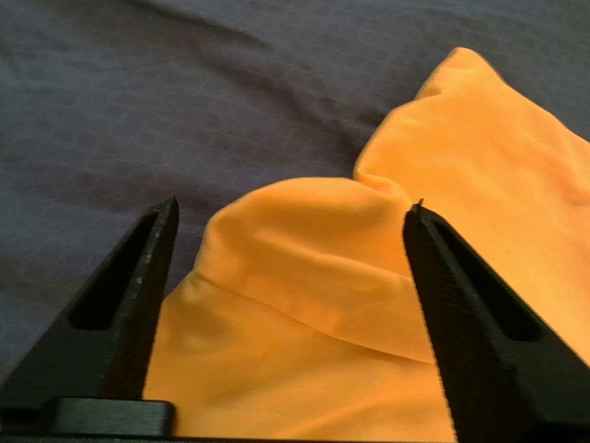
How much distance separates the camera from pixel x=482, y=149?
170 mm
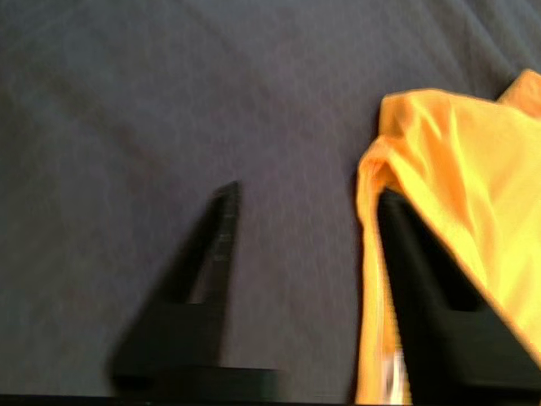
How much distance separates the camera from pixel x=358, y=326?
166 mm
